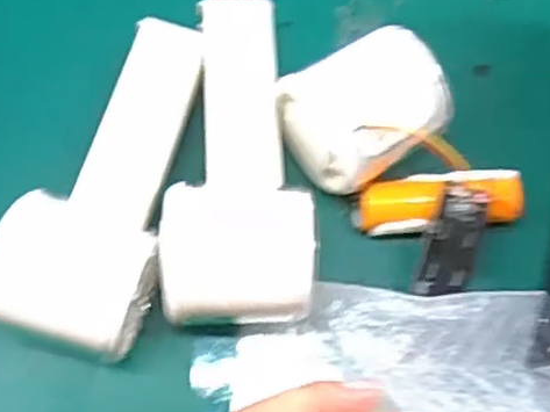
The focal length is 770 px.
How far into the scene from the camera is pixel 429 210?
0.34 metres

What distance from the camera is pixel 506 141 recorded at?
38.2cm

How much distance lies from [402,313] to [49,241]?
152 millimetres

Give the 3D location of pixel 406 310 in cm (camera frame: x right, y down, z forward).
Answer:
(5.7, 4.6, 33.7)

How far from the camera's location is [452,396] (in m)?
0.34

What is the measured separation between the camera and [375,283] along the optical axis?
0.36 m

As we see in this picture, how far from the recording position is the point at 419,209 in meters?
0.35

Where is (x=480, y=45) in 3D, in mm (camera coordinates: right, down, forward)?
(104, -81, 394)

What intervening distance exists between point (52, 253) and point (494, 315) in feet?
0.63

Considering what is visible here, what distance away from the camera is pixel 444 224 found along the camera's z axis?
0.34m

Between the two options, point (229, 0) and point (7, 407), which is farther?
point (229, 0)

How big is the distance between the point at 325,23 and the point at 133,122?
11.3cm

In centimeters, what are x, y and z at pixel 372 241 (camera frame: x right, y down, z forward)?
(4.6, 1.7, 36.2)

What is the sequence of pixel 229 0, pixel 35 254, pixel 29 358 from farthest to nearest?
pixel 229 0 → pixel 29 358 → pixel 35 254

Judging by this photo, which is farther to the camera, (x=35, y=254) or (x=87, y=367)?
(x=87, y=367)

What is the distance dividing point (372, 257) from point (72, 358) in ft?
0.47

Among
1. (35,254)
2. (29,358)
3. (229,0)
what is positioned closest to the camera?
(35,254)

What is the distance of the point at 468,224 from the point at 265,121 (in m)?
0.10

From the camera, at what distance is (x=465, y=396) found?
0.34 meters

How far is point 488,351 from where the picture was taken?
343 millimetres

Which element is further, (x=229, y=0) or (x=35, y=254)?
(x=229, y=0)

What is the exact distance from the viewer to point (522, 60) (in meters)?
0.39

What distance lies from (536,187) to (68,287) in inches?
8.79
